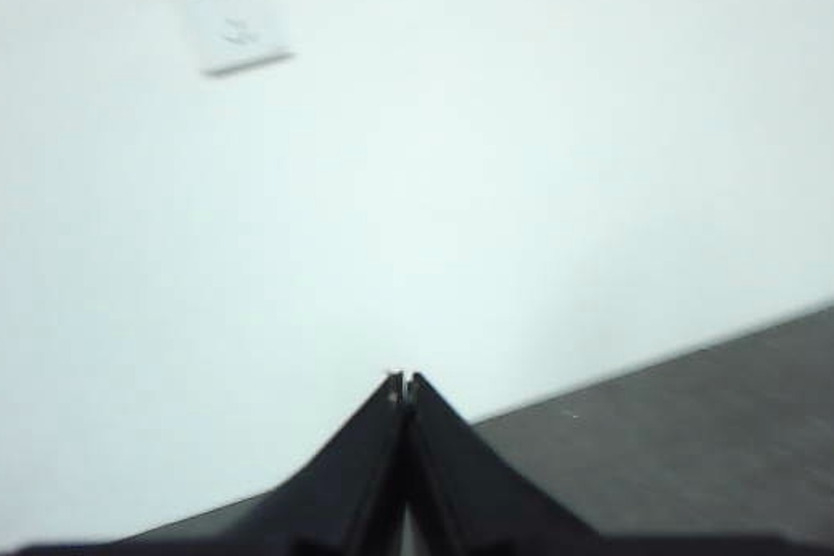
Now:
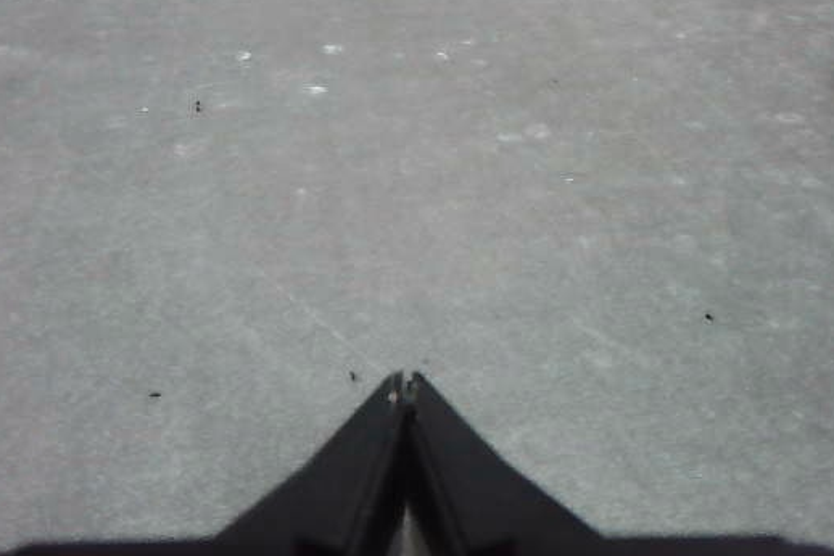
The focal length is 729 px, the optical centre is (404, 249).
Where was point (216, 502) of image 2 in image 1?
out of view
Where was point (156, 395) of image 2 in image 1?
out of view
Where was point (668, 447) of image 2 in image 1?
out of view
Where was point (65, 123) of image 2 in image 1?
out of view
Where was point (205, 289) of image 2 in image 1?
out of view
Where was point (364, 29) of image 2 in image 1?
hidden
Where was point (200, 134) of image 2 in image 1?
out of view
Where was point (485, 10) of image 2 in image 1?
hidden
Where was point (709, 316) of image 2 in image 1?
out of view
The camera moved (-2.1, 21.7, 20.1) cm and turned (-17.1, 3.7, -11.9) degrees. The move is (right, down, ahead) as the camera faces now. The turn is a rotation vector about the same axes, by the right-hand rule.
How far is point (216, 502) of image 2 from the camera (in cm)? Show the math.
Match in image 1: out of view, so can't triangulate
Depth by eye ≈ 23.2 cm
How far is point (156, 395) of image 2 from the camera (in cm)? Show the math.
Match in image 1: out of view, so can't triangulate
Depth by eye ≈ 26.9 cm
